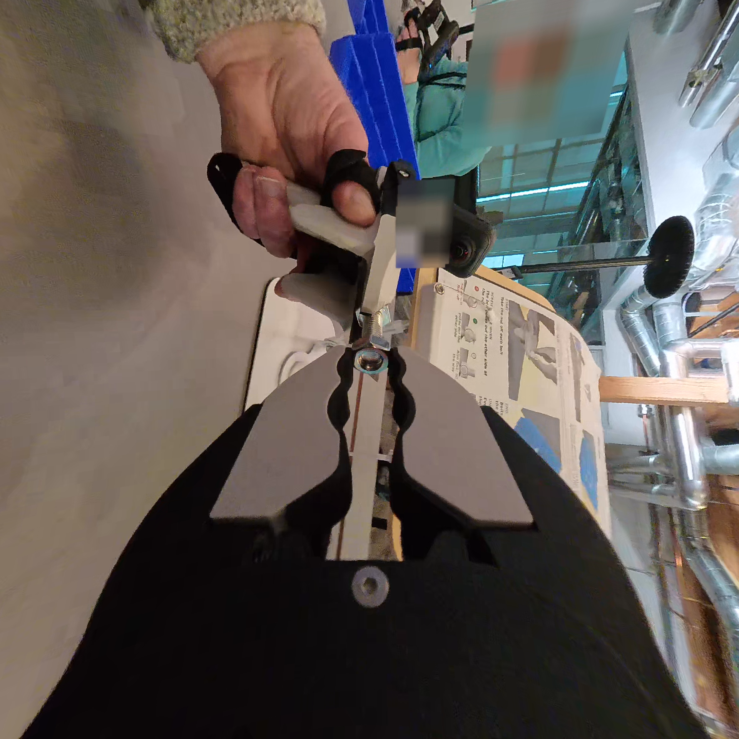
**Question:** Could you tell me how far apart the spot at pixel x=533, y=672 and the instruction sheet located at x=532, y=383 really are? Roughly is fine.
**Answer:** 366 millimeters.

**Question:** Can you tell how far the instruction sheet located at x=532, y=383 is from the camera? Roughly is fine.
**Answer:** 366 millimeters.

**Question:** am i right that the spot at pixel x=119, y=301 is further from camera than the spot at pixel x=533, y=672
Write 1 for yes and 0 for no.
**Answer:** 1

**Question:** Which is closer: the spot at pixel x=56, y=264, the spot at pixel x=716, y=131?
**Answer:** The spot at pixel x=56, y=264.

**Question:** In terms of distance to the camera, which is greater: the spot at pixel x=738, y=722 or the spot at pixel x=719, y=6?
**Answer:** The spot at pixel x=719, y=6.

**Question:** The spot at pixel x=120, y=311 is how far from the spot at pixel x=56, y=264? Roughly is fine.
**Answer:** 38 millimeters.

